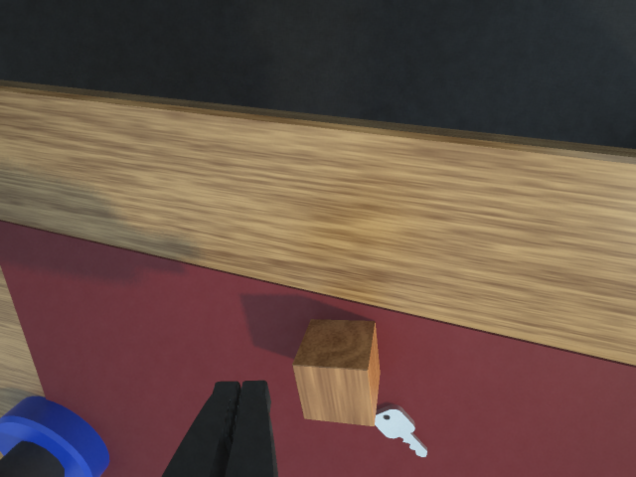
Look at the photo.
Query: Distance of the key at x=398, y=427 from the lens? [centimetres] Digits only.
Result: 19.1
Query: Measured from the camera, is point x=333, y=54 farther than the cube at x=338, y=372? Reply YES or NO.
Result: YES
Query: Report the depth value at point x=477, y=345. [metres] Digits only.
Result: 0.162
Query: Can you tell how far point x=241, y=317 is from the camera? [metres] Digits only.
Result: 0.190
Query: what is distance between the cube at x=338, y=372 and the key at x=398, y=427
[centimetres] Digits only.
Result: 7.5
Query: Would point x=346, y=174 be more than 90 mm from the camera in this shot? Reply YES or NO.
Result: YES
